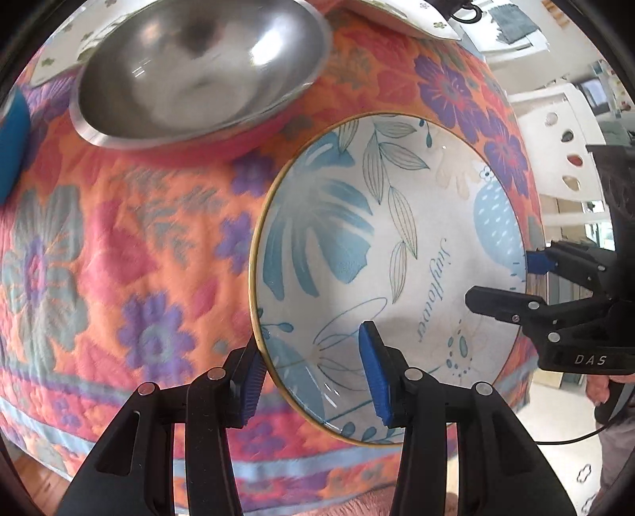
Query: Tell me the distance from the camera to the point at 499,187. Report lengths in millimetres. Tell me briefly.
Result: The scene depth at the point at 499,187 is 128 millimeters.
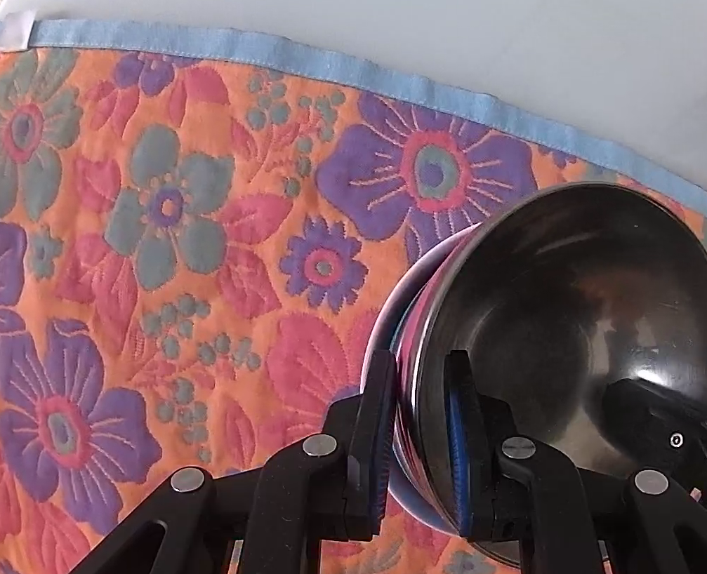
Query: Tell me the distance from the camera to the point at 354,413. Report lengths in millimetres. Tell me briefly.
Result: The scene depth at the point at 354,413 is 95 millimeters.
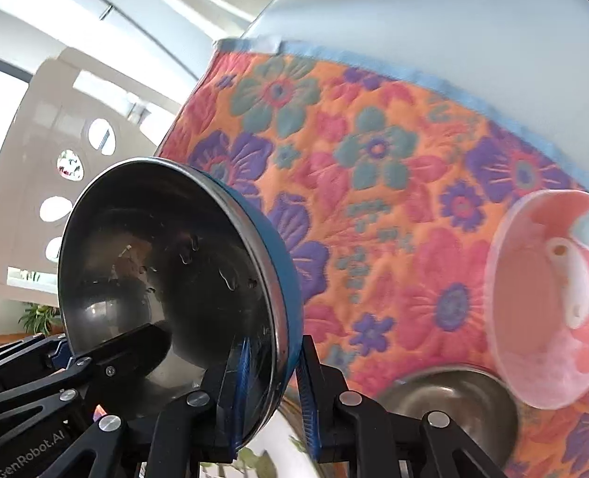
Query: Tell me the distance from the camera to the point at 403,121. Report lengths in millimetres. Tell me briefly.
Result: The scene depth at the point at 403,121 is 233 millimeters.
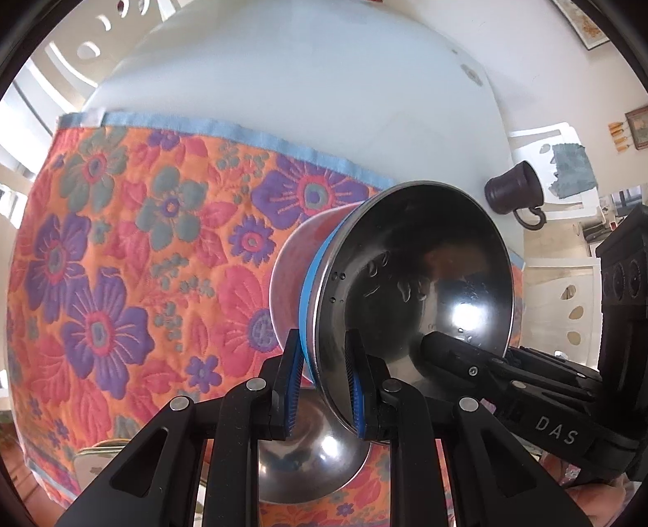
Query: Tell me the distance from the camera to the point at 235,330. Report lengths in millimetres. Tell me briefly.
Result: The scene depth at the point at 235,330 is 193 millimeters.
